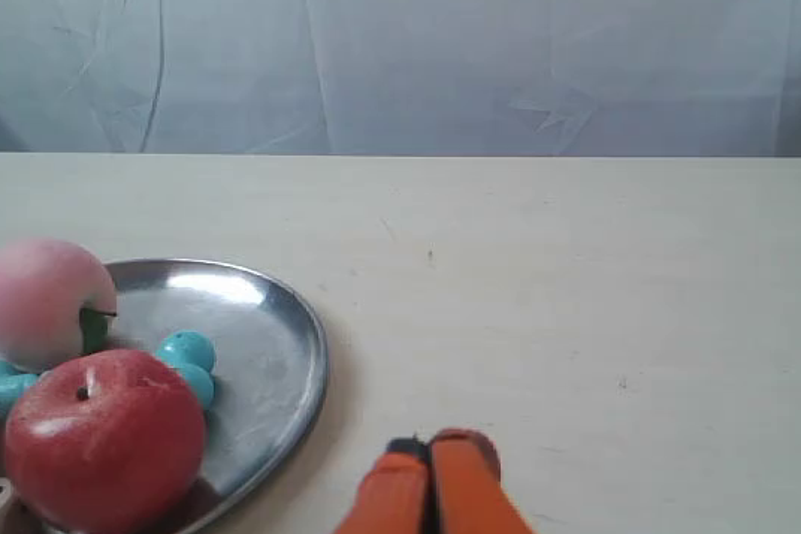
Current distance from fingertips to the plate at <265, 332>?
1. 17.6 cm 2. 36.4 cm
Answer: 2
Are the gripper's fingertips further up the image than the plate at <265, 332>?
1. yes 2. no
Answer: 2
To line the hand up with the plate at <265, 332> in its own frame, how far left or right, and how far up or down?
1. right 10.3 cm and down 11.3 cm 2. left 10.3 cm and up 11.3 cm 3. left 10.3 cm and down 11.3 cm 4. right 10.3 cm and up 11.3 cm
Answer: 3
